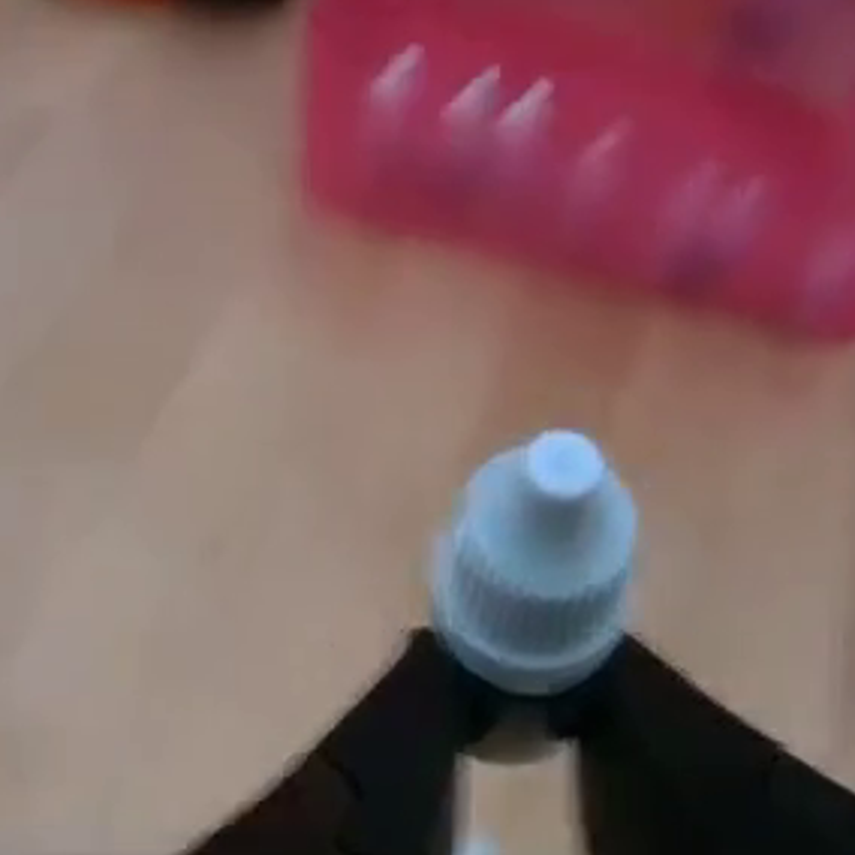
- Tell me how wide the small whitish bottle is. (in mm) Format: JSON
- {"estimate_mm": 17}
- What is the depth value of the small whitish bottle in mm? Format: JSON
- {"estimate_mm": 78}
